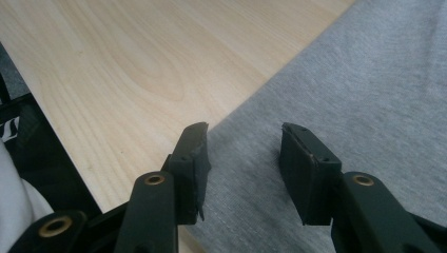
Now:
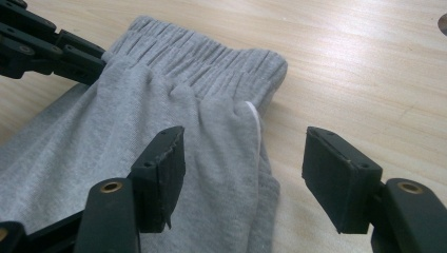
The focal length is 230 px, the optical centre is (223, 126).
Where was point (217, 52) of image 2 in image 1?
out of view
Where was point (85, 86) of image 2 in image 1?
out of view
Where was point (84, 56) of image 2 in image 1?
moved
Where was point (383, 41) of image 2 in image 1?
out of view
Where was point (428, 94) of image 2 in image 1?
out of view
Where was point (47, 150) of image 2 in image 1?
out of view
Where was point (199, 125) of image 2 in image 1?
out of view
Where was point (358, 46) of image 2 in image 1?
out of view
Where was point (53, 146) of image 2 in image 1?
out of view
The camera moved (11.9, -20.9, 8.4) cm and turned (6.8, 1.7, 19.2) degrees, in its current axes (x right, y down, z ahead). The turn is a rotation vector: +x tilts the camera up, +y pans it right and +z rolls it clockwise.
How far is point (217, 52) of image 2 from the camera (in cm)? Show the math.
In image 1: out of view, so can't triangulate
Depth by eye ≈ 18.2 cm
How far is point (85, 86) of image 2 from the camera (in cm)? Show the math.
In image 1: out of view, so can't triangulate
Depth by eye ≈ 19.2 cm
